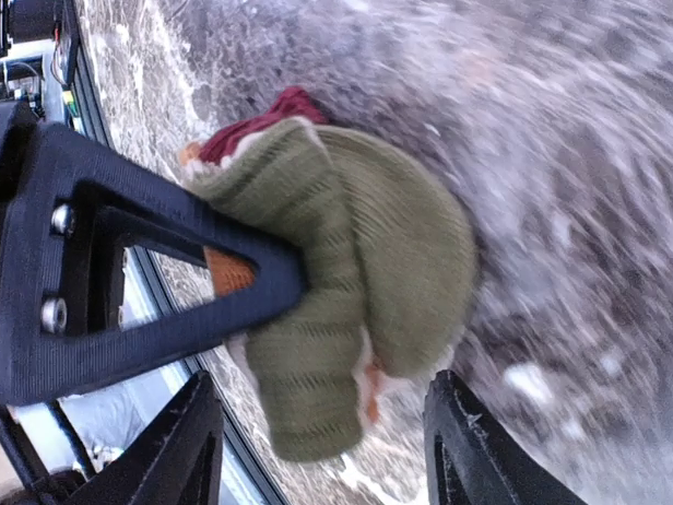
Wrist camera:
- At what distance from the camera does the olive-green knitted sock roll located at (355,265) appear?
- 0.088 meters
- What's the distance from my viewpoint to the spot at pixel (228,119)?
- 0.129 meters
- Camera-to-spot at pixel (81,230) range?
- 0.072 meters
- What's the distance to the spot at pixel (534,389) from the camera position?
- 0.078 meters
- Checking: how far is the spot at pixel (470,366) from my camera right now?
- 0.089 meters
